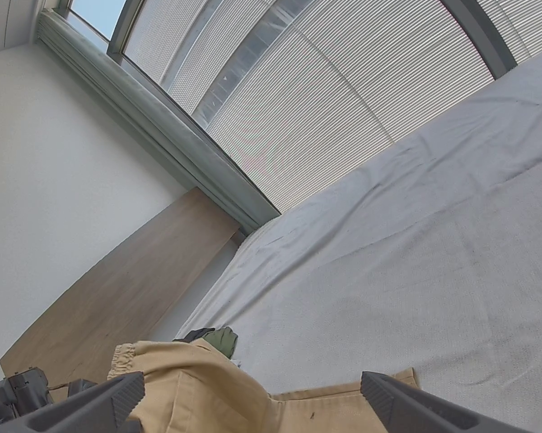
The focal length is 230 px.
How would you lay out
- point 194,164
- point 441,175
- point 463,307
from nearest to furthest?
point 463,307 < point 441,175 < point 194,164

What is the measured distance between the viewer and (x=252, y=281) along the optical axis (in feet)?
2.541

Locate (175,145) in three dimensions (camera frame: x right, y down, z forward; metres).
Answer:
(-0.556, -0.433, 1.310)

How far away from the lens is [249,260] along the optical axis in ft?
3.366

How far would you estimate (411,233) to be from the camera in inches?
15.68

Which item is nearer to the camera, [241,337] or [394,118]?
[241,337]

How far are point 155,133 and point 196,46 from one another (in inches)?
22.10

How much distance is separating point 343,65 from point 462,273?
1038 mm

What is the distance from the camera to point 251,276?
832mm

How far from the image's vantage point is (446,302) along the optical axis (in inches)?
9.38

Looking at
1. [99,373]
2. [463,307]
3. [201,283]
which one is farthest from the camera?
[201,283]

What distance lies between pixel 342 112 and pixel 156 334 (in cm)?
132.3

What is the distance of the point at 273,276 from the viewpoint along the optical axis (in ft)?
2.262

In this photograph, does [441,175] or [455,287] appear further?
[441,175]

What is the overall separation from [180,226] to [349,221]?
94.6 cm

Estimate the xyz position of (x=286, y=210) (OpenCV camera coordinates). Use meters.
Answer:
(0.092, -0.035, 1.426)

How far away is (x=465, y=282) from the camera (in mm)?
238

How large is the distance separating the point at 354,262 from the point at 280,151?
957 millimetres

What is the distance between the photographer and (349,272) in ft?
1.450

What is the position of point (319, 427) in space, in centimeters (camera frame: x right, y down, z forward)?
(6.4, 24.3, 20.4)

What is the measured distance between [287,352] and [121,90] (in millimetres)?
1633

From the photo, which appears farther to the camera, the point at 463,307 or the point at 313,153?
the point at 313,153

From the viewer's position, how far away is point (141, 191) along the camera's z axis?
4.082ft
